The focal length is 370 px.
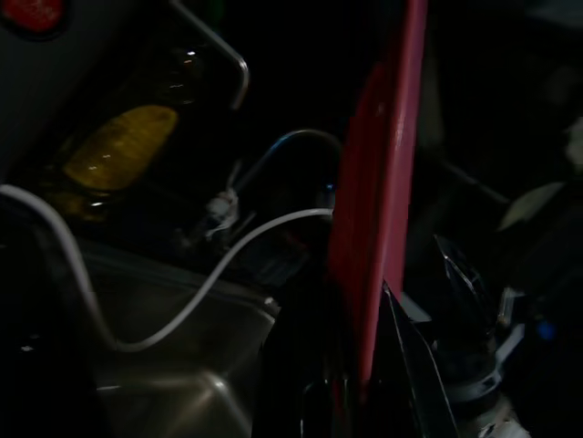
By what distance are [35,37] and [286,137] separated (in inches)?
15.22

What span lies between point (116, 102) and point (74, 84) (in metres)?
0.10

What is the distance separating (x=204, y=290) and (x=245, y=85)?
0.35 m

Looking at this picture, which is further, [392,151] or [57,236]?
[57,236]

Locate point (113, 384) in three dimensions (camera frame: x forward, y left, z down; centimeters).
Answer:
(51.4, 25.2, 23.6)

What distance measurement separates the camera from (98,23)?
27.8cm

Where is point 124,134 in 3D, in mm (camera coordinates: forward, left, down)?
(419, 192, -93)

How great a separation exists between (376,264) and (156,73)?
402mm

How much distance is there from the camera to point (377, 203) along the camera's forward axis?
0.07 meters

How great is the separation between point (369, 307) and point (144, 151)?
432 mm

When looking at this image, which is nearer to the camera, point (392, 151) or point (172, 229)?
point (392, 151)

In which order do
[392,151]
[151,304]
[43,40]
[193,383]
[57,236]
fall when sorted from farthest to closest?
1. [193,383]
2. [151,304]
3. [57,236]
4. [43,40]
5. [392,151]

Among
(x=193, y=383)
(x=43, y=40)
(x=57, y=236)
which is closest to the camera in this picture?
(x=43, y=40)

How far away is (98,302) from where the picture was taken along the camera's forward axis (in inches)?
17.39

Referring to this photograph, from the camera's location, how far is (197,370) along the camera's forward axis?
2.180 ft

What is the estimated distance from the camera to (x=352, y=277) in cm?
7.8

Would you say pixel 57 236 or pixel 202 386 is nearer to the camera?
pixel 57 236

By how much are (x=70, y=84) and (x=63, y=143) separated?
0.383ft

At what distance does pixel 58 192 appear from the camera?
1.328 ft

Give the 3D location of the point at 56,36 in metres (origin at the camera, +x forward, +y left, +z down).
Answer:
(0.262, 0.168, -0.128)

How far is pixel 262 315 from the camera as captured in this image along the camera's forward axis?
71.0 cm

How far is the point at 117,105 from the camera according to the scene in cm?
39.9

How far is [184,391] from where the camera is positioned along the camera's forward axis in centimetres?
63.4
